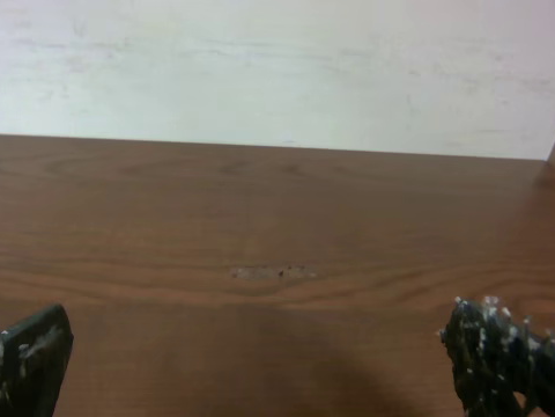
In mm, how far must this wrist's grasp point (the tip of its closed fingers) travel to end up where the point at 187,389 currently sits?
187

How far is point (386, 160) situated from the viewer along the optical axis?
0.606 m

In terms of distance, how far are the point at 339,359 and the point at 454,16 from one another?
1.676 feet

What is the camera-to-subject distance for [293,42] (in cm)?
54.3

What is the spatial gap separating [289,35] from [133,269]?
0.392 metres

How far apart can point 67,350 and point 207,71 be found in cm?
52.1

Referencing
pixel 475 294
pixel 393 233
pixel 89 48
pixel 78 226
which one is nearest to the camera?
pixel 475 294

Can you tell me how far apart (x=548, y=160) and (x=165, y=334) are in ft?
2.312

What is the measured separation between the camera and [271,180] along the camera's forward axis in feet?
1.685

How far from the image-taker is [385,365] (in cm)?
28.5

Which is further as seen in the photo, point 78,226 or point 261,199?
point 261,199

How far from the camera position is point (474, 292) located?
0.363 meters

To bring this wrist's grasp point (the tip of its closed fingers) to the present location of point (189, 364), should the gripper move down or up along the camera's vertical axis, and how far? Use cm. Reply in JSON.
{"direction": "down", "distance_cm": 7.8}

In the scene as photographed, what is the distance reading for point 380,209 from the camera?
1.564ft

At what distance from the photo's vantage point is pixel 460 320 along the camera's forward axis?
0.093m

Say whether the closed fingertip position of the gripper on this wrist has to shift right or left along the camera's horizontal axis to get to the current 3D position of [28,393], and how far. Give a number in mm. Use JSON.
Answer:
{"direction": "left", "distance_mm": 47}

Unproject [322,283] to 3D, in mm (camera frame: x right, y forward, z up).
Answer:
(41, 353, -69)

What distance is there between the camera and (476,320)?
0.286 feet

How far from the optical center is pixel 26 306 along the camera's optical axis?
0.292m

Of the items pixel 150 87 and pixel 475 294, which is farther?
pixel 150 87

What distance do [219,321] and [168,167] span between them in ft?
0.934

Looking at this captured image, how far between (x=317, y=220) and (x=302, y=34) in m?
0.281

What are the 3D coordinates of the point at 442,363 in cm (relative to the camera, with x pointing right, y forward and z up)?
(12.4, 29.2, -11.7)

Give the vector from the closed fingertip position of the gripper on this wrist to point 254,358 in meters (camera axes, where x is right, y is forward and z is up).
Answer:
(-0.010, 0.182, -0.076)

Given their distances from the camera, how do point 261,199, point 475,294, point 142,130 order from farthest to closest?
1. point 142,130
2. point 261,199
3. point 475,294

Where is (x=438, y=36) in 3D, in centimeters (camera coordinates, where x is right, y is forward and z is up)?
(23.4, 56.0, 25.0)

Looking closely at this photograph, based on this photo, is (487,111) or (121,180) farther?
(487,111)
